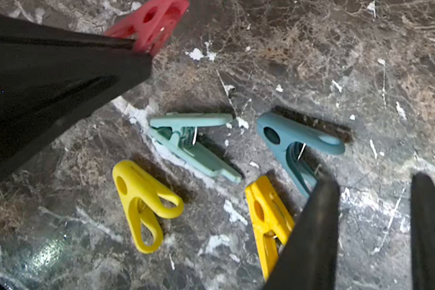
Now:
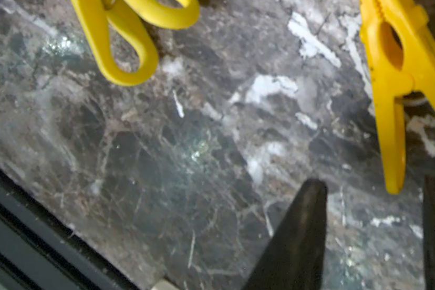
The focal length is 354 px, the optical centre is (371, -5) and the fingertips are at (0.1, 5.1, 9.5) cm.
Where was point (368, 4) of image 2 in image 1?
[248, 193]
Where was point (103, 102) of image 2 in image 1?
[130, 269]
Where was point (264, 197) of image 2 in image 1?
out of view
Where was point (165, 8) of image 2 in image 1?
[167, 208]
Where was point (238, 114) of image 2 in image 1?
[202, 261]
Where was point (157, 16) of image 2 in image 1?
[163, 212]
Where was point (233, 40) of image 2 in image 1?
[199, 219]
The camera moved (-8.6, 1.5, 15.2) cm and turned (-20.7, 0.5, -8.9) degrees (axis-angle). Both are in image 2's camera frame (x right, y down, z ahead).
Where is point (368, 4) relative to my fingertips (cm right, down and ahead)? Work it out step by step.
In image 1: (248, 193)
Lens distortion: small
Corrected for the turn = (248, 193) rotated by (20.7, -0.5, 8.9) degrees = (241, 30)
Shift in x = 241 - 368 = -127 px
Pixels from centre = 241 - 371 = -130 px
Depth = (focal length * move right - pixels from centre * move ahead) / shift = (354 * (-8.6) - (-130) * 15.2) / (-127) = (-3044.4 - (-1976)) / (-127) = -1068.4 / (-127) = 8.4 cm
Right of the camera = (x - centre x) * depth / focal length = (368 - 371) * 8.4 / 354 = -0.1 cm
Down from the camera = (y - centre y) * depth / focal length = (4 - (-5)) * 8.4 / 354 = 0.2 cm
Offset = (right, down, depth) - fingertips = (-0.1, 0.2, 8.4) - (0.1, 5.1, 9.5) = (-0.2, -4.9, -1.1) cm
Between the fingers? no
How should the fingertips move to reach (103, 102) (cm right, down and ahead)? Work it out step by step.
In image 1: (130, 269)
Lens distortion: small
Corrected for the turn = (130, 269) rotated by (20.7, -0.5, 8.9) degrees = (140, 73)
Shift in x = 140 - 103 = 37 px
Pixels from centre = 140 - 371 = -231 px
Depth = (focal length * move right - pixels from centre * move ahead) / shift = (354 * (-8.6) - (-231) * 15.2) / 37 = (-3044.4 - (-3511.2)) / 37 = 466.8 / 37 = 12.6 cm
Right of the camera: about -9.6 cm
Down from the camera: about 3.6 cm
Offset = (right, down, depth) - fingertips = (-9.6, 3.6, 12.6) - (0.1, 5.1, 9.5) = (-9.7, -1.5, 3.1) cm
Between the fingers? no
